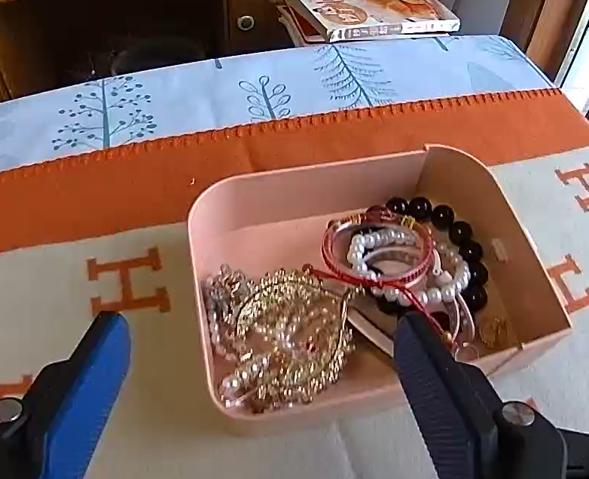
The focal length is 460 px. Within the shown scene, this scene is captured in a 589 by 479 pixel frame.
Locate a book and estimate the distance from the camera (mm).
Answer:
(372,6), 654 mm

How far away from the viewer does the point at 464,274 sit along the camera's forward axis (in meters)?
0.23

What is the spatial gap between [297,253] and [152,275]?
0.284ft

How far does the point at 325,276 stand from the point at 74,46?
1124 millimetres

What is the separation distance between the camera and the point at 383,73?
39.0 centimetres

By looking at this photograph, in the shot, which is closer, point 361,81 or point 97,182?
point 97,182

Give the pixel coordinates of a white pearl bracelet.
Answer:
(398,238)

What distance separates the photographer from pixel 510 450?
0.07 metres

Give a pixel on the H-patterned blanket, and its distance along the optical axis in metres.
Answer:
(282, 474), 0.205 metres

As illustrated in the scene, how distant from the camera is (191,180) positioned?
30.3 centimetres

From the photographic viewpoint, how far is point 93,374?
8.5 cm

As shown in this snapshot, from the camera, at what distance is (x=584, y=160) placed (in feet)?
1.12

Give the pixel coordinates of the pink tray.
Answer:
(297, 401)

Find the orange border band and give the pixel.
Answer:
(184,172)

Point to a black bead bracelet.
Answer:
[454,235]

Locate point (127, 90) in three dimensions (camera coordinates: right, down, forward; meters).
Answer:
(-0.140, -0.124, 0.359)

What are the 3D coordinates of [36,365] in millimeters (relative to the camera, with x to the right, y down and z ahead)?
(-141, 73, 223)

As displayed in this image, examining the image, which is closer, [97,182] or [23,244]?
[23,244]

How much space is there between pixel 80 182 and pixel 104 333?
23.6 centimetres

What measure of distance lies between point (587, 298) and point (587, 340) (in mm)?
32

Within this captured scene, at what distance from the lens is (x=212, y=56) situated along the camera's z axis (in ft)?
3.49

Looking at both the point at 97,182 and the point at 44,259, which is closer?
the point at 44,259

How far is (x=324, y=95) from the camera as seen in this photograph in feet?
1.19
